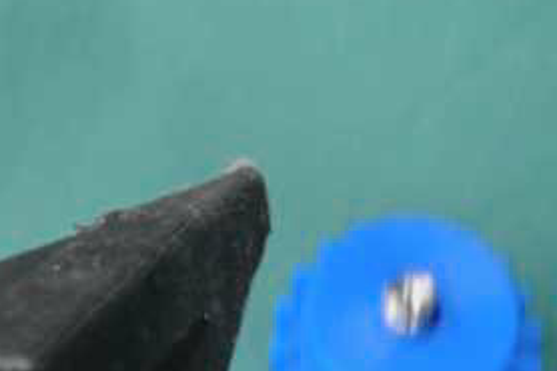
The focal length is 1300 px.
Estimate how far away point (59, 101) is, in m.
0.363
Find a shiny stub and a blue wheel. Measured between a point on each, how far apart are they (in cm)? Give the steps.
Shiny stub: pixel (409, 301), depth ≈ 28.9 cm
Blue wheel: pixel (405, 353), depth ≈ 28.8 cm
Offset in the image plane ≈ 1.1 cm
Depth offset = 28.9 - 28.8 = 0.1 cm
Distance = √(offset in the image plane² + depth offset²) = √(1.1² + 0.1²) = 1.1 cm
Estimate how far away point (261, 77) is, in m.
0.373
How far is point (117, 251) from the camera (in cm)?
11.1
